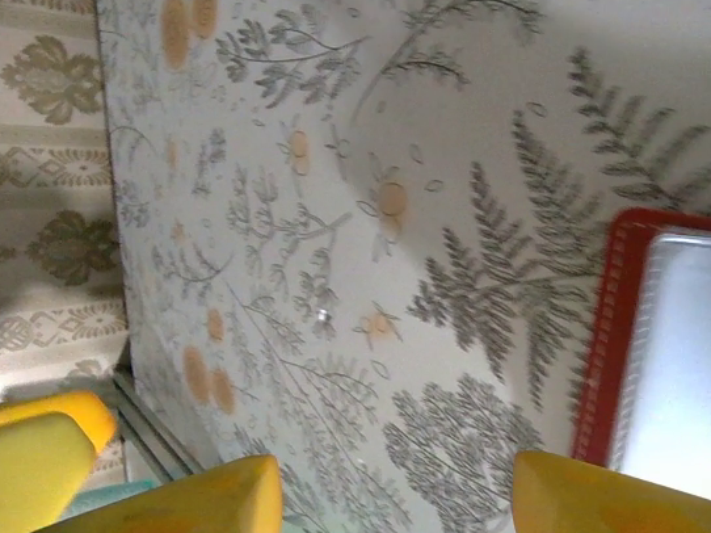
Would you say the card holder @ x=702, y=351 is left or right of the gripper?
right
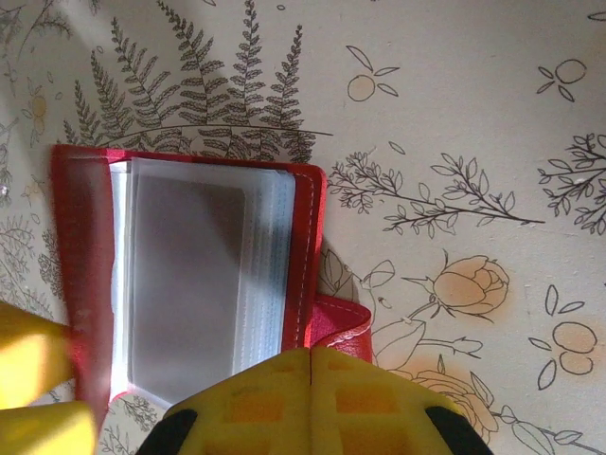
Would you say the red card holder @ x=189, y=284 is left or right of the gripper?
left
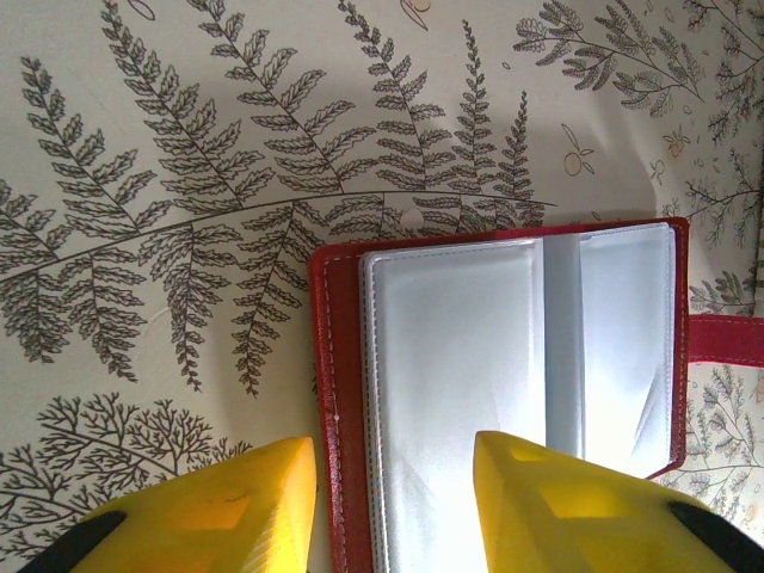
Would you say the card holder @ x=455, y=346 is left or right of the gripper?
right
